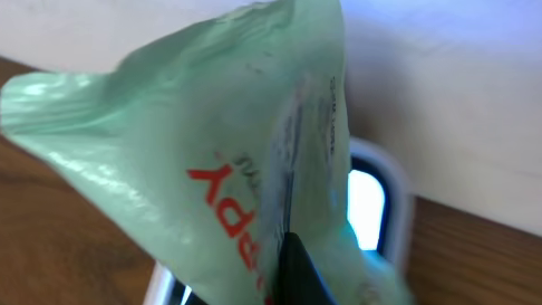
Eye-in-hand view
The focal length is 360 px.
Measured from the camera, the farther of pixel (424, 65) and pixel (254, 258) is pixel (424, 65).
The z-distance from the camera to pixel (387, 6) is 5.0 inches.
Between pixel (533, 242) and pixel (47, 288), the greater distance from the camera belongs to pixel (533, 242).
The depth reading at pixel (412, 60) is 5.7 inches.
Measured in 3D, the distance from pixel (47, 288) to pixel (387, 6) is 7.9 inches.
